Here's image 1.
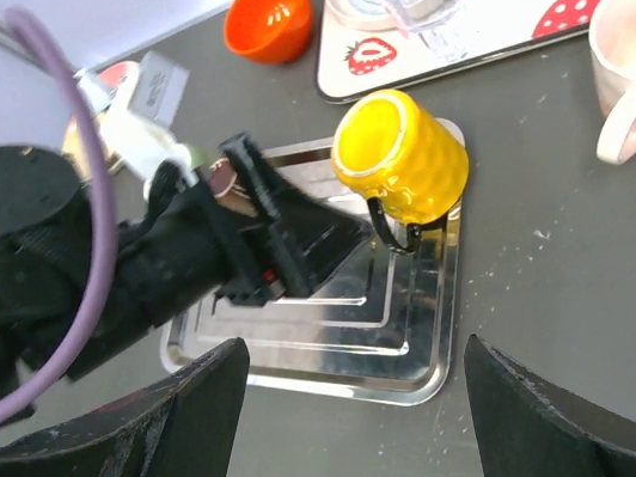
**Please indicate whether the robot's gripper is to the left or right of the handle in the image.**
left

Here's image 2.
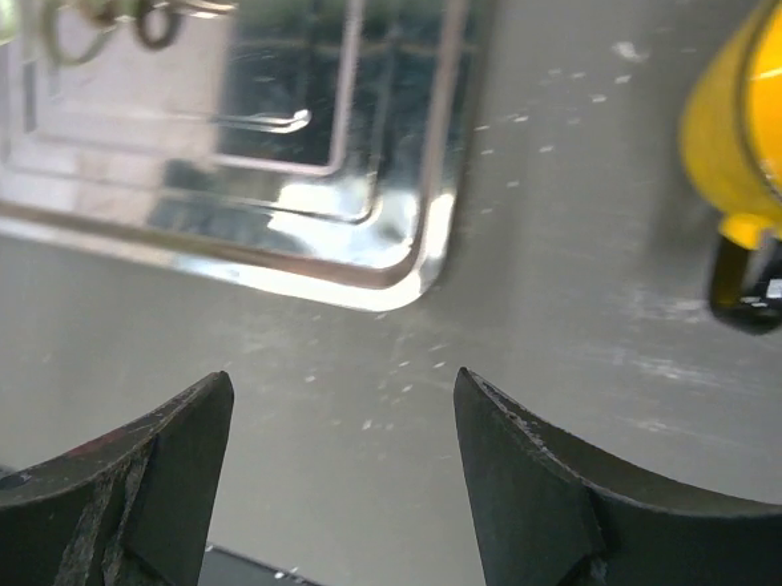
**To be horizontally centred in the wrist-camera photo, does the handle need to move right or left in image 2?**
left

